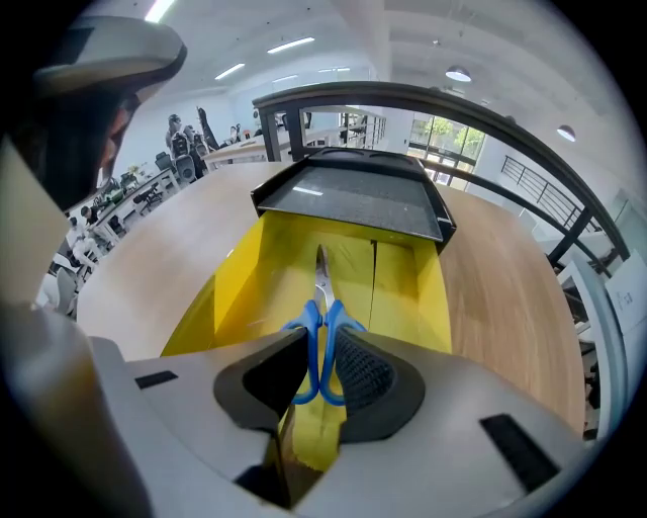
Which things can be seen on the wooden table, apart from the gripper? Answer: scissors, a yellow box, a black tray with a handle
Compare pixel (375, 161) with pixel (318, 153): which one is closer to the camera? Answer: Going with pixel (375, 161).
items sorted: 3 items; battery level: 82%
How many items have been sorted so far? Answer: 3 items
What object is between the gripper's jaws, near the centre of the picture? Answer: a pair of scissors
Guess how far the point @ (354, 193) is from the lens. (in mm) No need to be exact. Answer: Approximately 174 mm.
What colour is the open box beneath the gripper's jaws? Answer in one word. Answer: yellow
